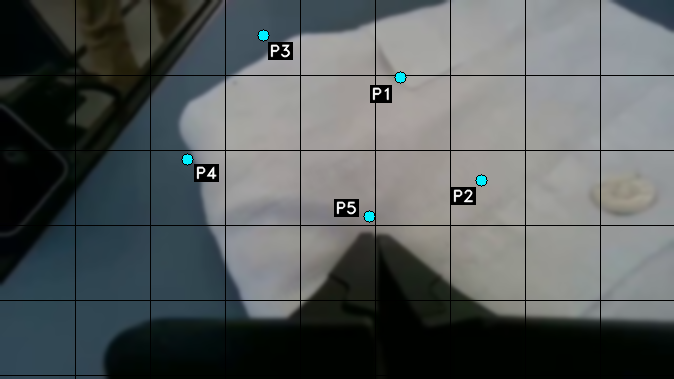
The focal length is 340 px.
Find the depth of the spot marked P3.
around 26 cm
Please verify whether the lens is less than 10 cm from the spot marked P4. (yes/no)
no
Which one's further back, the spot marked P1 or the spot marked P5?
the spot marked P1
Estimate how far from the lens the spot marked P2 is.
around 14 cm
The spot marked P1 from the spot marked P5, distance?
around 8 cm
